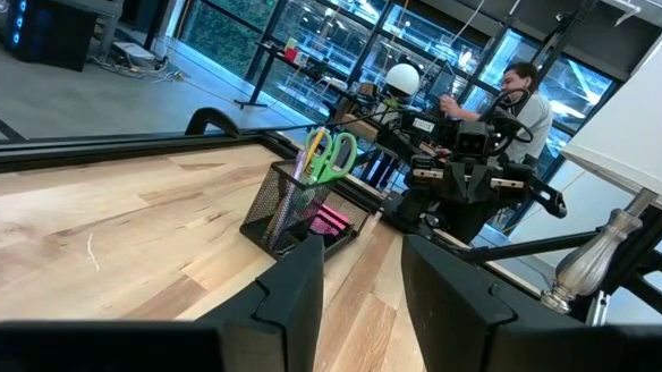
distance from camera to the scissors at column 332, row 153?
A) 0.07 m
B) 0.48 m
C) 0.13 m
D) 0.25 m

B

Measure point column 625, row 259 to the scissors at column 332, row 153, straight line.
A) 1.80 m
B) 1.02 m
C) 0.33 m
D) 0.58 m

D

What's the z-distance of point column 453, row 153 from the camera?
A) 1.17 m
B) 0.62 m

B

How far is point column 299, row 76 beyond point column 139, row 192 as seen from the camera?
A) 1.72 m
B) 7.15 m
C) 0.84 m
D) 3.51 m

D

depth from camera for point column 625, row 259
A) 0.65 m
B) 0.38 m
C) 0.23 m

A

